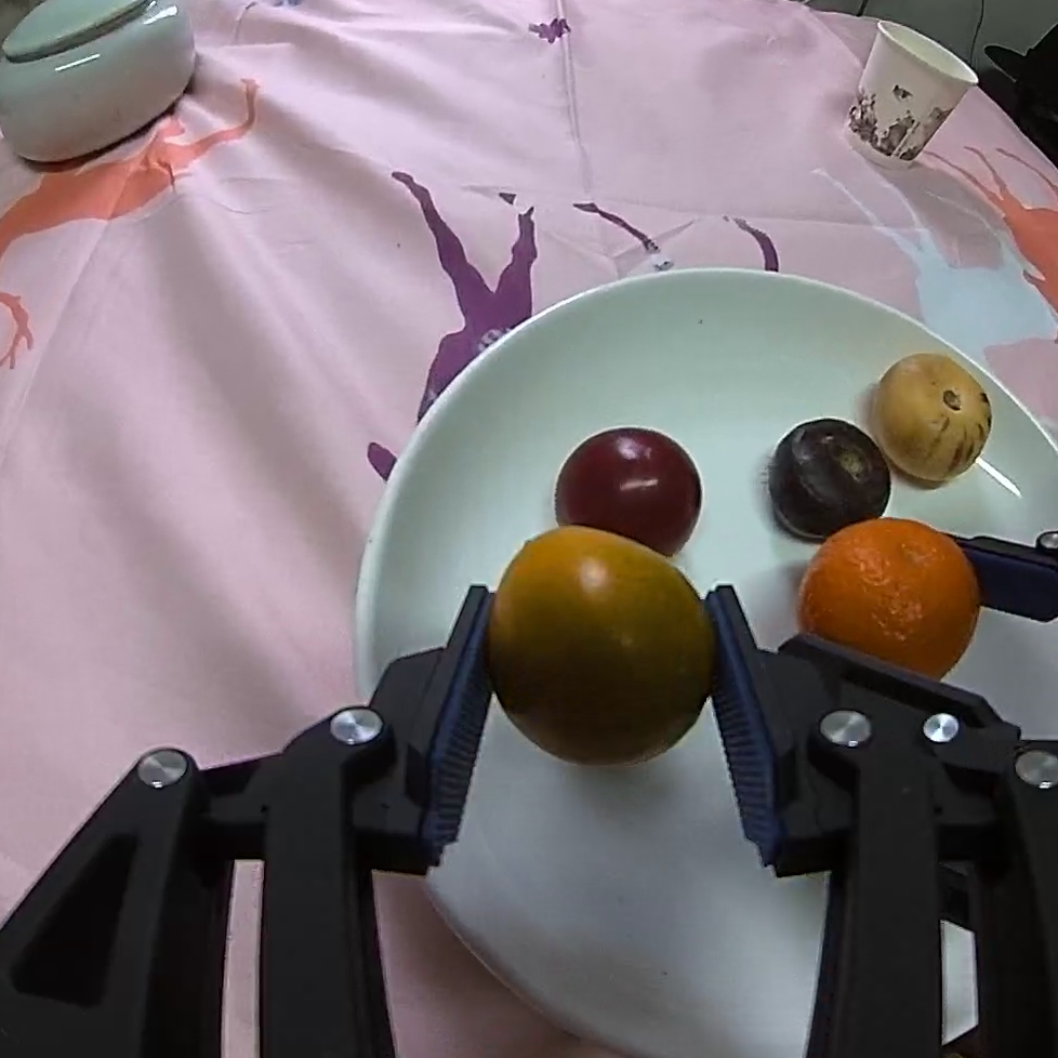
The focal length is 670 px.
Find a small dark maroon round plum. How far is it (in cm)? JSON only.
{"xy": [631, 485], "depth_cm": 16.9}
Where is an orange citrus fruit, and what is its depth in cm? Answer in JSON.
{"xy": [889, 587], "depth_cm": 14.5}
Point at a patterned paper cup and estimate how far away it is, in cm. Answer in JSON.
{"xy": [913, 84], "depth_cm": 32.6}
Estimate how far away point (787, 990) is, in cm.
12.3
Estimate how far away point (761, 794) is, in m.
0.073
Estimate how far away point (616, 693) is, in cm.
9.4
